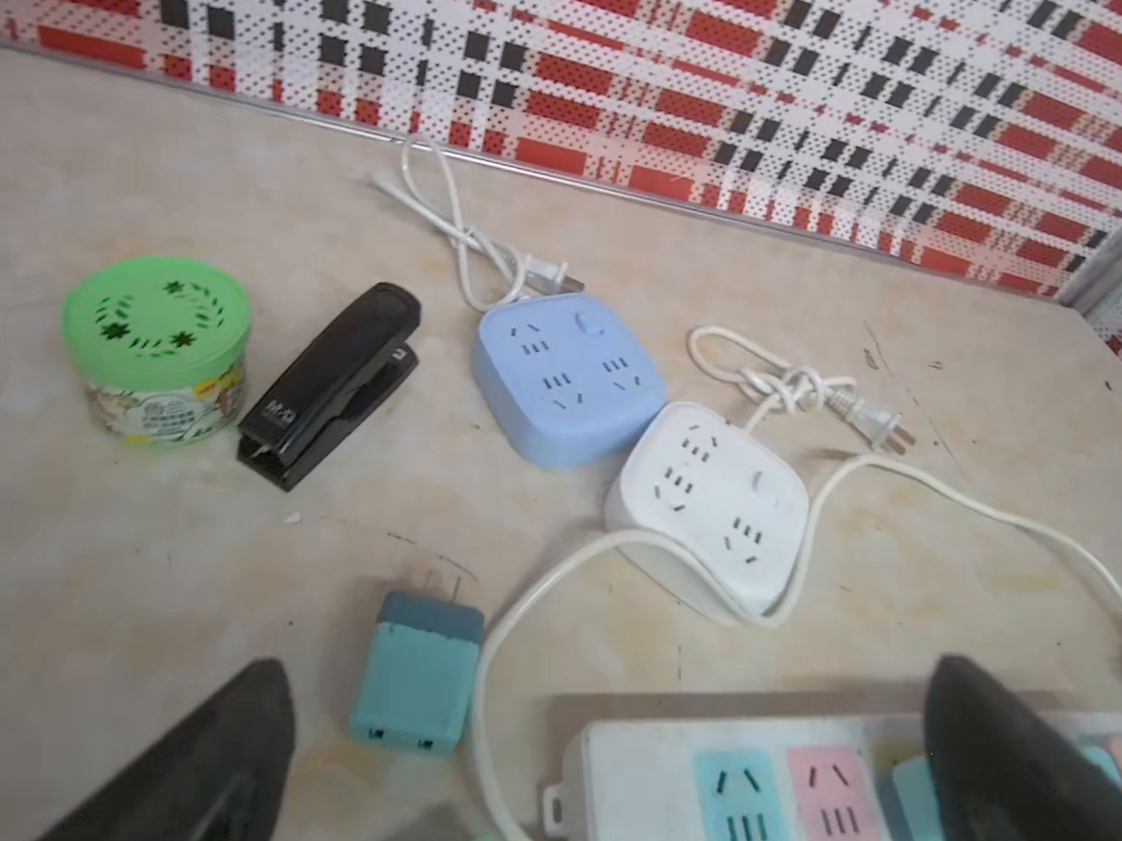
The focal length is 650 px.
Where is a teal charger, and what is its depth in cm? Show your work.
Location: (424, 645)
Endpoints: (366, 662), (470, 687)
Apparent size = √((470 - 366)² + (687 - 662)²) = 107 px
Real size ≈ 3.9 cm
Depth = focal length · real size / apparent size = 650 · 3.9 / 107 = 23.7 cm
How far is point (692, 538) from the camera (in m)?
0.320
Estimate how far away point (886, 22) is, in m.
0.575
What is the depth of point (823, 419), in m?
0.465
